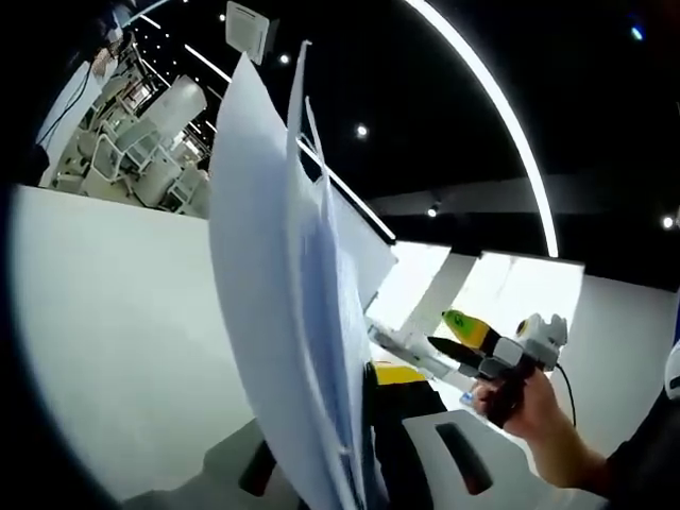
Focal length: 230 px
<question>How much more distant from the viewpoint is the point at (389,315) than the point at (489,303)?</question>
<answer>1.14 m.</answer>
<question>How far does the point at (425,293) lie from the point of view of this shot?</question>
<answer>3.58 m.</answer>
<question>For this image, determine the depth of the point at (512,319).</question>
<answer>2.23 m.</answer>
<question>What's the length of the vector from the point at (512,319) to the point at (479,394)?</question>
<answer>2.71 m.</answer>
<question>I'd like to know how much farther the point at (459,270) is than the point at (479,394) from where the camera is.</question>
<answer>3.18 m.</answer>
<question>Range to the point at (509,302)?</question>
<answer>2.42 m.</answer>
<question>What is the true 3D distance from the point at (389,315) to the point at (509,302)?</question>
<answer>2.02 m.</answer>
